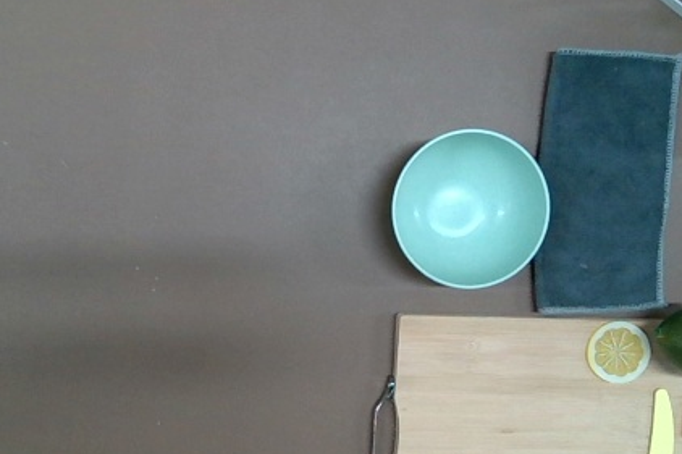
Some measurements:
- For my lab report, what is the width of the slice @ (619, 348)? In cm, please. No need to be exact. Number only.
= 6
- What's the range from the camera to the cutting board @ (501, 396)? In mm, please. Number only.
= 576
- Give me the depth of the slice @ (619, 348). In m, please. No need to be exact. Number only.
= 0.57
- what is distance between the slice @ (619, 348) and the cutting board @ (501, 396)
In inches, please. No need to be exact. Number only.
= 5
